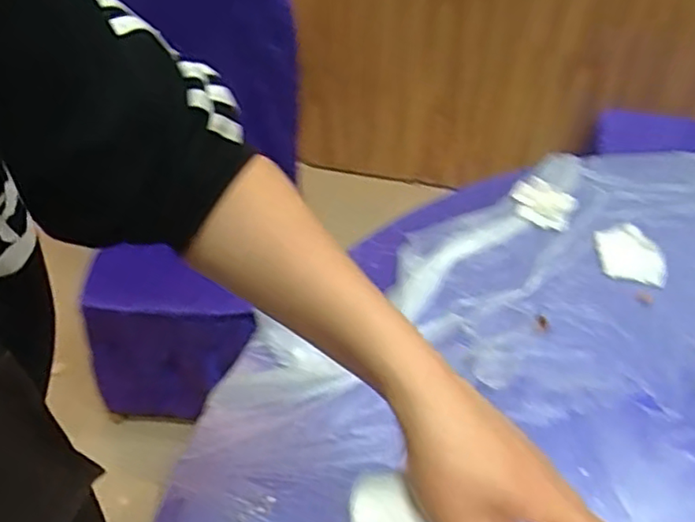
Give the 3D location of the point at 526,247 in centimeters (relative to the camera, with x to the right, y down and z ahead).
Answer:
(23.6, -1.7, 79.5)

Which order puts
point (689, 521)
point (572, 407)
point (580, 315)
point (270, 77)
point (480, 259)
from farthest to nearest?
point (270, 77), point (480, 259), point (580, 315), point (572, 407), point (689, 521)

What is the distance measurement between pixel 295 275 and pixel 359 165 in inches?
81.60

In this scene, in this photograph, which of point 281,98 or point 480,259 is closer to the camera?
point 480,259

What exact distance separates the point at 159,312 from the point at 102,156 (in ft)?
3.031

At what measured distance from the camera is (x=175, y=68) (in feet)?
1.120

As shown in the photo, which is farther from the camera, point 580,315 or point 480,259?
point 480,259

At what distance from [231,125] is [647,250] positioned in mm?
595

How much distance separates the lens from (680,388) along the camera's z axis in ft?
2.069

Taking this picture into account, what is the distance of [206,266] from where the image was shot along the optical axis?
0.382 m

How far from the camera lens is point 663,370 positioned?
64.9 centimetres

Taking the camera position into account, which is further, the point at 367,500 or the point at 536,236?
the point at 536,236

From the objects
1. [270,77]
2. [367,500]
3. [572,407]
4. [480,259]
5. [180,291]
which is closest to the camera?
[367,500]

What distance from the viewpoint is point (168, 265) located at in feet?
3.821

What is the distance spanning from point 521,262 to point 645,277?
0.479 ft

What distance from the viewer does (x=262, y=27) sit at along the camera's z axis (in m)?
1.320

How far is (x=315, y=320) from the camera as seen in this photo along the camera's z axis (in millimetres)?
353

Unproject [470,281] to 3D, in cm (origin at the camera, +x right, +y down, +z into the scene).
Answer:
(15.4, 2.6, 76.1)

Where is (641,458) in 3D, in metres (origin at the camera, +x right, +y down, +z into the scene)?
(0.281, 0.189, 0.577)

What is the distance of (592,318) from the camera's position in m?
0.699

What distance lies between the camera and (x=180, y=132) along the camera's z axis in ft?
1.091

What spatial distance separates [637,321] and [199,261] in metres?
0.536

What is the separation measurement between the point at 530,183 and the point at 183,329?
737 millimetres
